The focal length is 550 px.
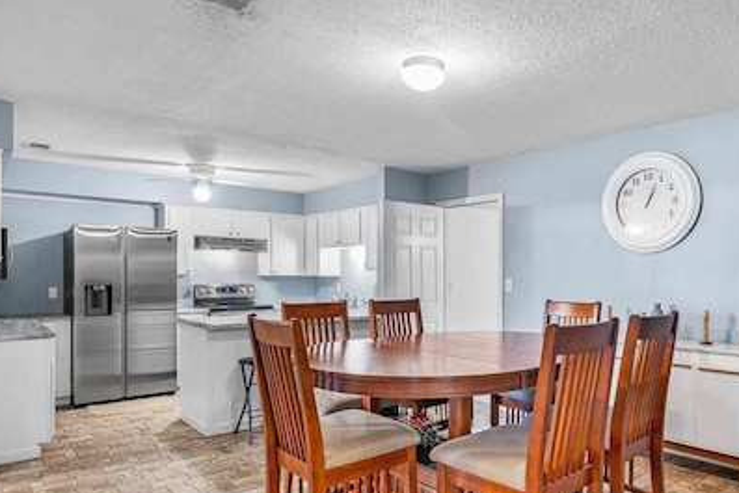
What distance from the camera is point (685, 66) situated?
267 cm

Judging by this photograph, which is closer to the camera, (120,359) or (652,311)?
(652,311)

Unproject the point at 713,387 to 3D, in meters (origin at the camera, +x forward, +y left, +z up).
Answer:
(2.97, -2.02, -0.83)

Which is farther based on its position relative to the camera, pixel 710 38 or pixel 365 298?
pixel 365 298

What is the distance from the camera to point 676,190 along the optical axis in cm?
359

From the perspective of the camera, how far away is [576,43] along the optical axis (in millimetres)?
2507

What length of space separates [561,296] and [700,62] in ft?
7.30

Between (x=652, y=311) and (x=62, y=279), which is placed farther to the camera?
(x=62, y=279)

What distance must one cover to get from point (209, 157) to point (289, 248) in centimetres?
207

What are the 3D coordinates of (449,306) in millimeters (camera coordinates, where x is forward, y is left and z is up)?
(5901, -885, -646)

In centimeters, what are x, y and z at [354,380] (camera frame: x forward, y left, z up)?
(192, 4, -46)

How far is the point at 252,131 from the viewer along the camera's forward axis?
438cm

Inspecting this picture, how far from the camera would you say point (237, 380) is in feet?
14.2

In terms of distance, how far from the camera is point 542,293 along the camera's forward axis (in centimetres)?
454

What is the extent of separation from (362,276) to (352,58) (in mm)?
3909

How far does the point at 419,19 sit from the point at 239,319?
2.89 metres

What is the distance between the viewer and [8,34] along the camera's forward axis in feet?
9.24

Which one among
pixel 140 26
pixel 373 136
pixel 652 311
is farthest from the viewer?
pixel 373 136

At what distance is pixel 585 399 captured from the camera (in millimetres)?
1735

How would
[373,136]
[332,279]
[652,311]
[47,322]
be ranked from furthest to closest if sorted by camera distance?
[332,279] > [47,322] > [373,136] > [652,311]

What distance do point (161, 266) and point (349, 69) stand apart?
367 cm

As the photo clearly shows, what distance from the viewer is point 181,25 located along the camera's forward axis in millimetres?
2580

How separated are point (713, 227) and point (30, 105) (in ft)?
14.8
